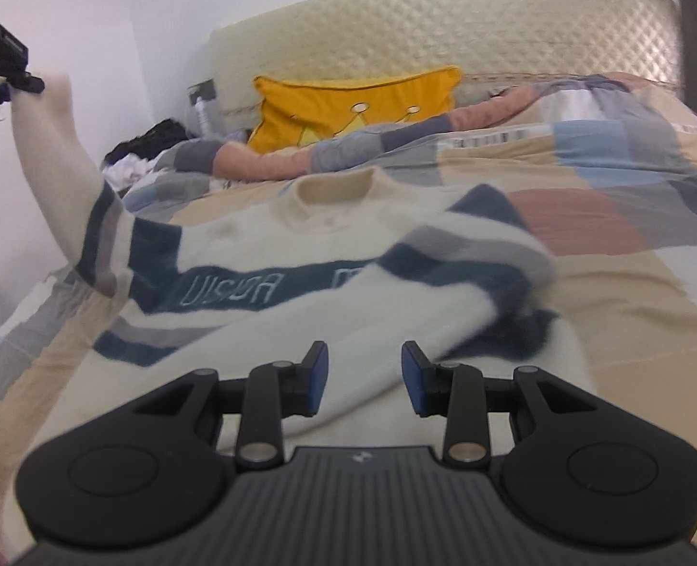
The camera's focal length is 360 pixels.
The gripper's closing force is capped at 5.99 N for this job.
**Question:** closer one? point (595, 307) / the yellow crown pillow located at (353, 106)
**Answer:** point (595, 307)

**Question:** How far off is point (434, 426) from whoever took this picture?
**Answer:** about 20.3 centimeters

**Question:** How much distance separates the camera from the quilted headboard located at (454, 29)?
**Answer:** about 87.6 centimeters

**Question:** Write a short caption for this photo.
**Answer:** A robot gripper faces a striped sweater spread on a bed as one of its sleeves is held up.

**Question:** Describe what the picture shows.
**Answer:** A black gripper with two fingers points at a cream sweater with dark and grey stripes on a bed, with one sleeve lifted at the left by another dark tool, and a yellow pillow and a padded headboard behind.

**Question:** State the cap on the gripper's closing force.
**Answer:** 5.99 N

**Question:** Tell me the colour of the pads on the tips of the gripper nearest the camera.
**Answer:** The pads on the gripper tips are blue.

